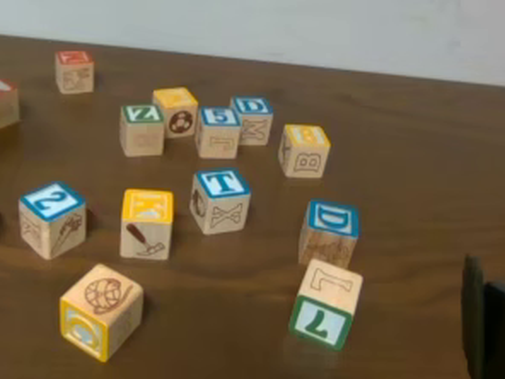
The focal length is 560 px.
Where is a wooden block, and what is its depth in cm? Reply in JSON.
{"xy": [103, 301], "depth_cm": 27.1}
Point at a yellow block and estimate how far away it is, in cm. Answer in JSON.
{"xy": [147, 205], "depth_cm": 33.6}
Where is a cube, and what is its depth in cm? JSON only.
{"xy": [53, 207], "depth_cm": 32.5}
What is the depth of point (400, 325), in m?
0.316
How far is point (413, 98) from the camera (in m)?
0.582
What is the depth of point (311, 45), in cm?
61.1
